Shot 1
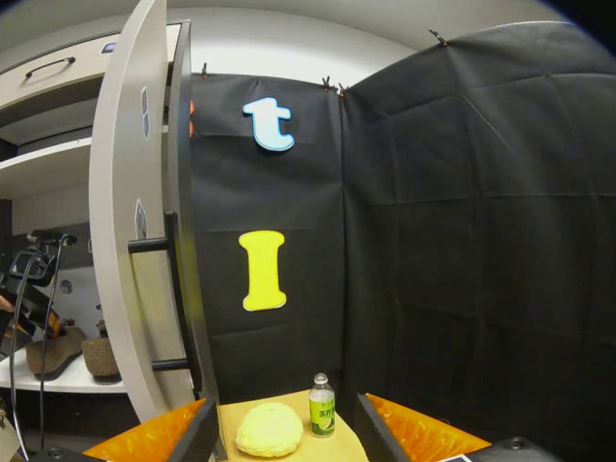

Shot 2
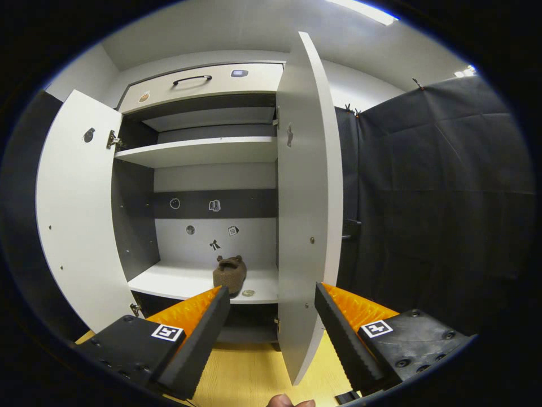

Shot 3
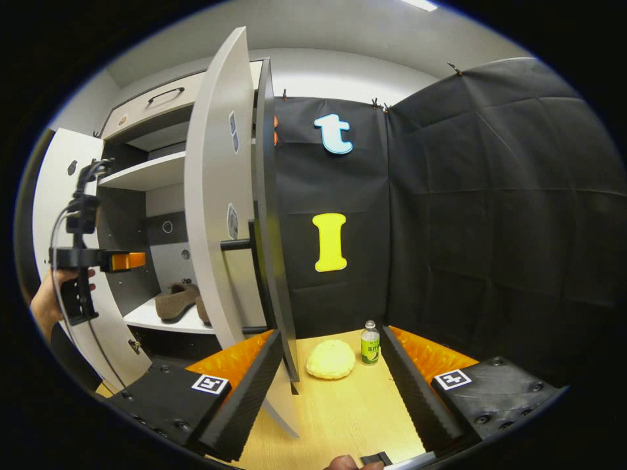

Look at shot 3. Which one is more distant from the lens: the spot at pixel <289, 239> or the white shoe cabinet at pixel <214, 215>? the spot at pixel <289, 239>
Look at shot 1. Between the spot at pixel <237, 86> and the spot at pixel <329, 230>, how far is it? 80.0 centimetres
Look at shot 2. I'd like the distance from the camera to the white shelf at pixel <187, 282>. 46.9 centimetres
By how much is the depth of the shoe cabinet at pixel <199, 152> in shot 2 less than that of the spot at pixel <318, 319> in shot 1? 66.2 centimetres
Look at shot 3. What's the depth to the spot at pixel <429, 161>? 79.2 centimetres
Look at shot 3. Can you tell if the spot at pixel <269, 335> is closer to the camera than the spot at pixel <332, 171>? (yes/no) yes
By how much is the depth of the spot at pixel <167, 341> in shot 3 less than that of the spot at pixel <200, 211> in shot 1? 37.6 centimetres
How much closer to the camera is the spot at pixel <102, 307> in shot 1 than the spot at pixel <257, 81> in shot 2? 24.5 centimetres
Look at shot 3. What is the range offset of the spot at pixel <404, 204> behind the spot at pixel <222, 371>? 91.6 centimetres
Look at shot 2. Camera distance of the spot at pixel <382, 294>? 81.7 centimetres
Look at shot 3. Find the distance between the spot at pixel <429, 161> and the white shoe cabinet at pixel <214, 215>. 94.6 centimetres
